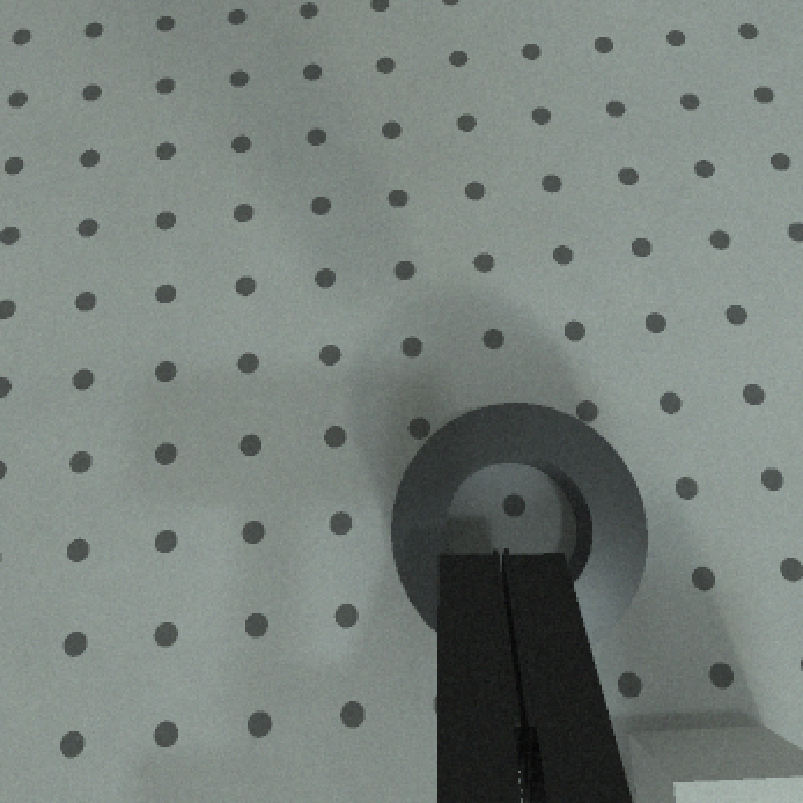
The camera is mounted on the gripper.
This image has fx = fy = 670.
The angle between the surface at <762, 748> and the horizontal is 90 degrees.
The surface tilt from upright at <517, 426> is 90 degrees.
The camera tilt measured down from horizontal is 79 degrees.
